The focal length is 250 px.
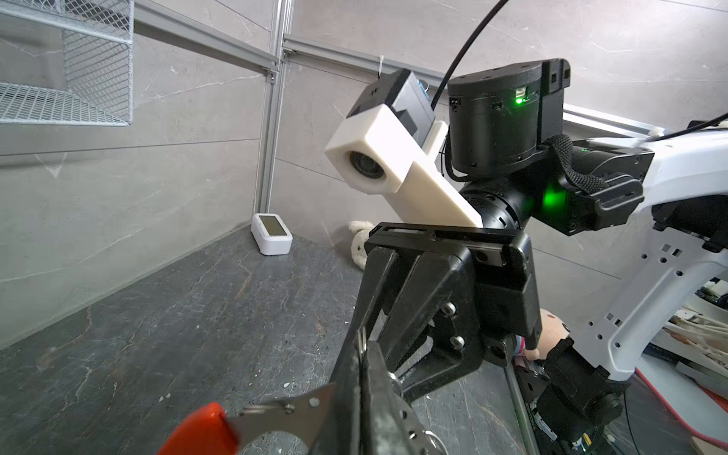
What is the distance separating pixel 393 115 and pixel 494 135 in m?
0.10

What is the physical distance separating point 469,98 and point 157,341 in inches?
19.71

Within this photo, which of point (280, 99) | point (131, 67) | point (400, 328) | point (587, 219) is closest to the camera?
point (400, 328)

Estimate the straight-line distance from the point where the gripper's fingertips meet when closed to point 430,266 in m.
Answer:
0.05

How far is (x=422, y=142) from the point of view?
0.387ft

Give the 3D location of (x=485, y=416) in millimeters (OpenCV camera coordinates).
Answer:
(198, 305, 412)

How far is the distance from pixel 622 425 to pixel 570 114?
56.2 cm

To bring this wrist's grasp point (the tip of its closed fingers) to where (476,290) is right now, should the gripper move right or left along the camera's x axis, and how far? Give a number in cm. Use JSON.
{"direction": "right", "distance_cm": 6.1}

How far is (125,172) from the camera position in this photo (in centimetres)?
42.4

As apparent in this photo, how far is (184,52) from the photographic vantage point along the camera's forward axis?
45.6cm

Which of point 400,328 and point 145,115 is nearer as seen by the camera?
point 400,328

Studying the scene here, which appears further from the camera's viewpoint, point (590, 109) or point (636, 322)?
point (590, 109)

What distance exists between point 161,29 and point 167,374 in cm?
47.2

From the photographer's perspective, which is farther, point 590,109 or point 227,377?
point 590,109

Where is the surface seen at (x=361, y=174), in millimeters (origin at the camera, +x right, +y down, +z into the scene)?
(-1, -18, 121)

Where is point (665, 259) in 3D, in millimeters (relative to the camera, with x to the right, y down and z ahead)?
(374, 52, 316)

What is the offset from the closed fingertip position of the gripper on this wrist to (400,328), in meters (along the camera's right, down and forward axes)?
(0.018, -0.003, 0.021)

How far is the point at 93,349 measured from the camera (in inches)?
13.80

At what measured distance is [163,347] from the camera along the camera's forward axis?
0.38 meters

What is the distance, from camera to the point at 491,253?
12.8 cm

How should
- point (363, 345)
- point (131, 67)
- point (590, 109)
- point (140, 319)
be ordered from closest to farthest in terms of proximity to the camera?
point (363, 345), point (131, 67), point (140, 319), point (590, 109)

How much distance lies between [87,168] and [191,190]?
7.30 inches

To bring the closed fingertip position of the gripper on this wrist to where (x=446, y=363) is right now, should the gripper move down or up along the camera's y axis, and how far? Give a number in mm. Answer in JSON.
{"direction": "down", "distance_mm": 22}

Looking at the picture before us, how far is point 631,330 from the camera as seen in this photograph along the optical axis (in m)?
0.33

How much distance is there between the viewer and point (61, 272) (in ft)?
1.25

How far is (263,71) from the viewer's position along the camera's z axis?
2.166 ft

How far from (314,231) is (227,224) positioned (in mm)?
244
